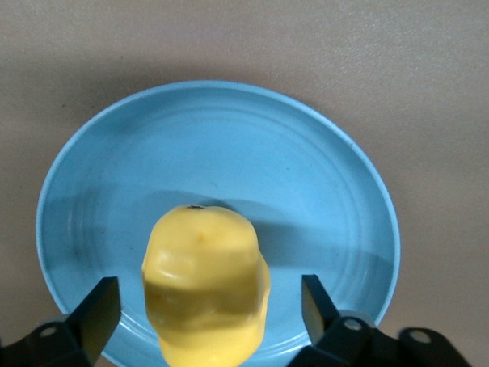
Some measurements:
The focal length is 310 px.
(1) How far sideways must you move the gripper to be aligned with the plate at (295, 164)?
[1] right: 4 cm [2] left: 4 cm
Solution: [1] right: 4 cm
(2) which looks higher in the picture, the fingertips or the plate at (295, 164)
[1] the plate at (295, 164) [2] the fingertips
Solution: [1] the plate at (295, 164)
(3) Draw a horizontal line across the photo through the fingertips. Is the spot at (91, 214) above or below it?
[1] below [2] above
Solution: [2] above
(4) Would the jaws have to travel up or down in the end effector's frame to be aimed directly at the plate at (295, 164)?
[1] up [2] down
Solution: [1] up
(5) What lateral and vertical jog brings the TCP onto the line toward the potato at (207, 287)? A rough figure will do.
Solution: Left: 0 cm, then up: 1 cm
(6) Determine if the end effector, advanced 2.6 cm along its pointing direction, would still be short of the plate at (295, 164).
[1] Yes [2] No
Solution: [2] No
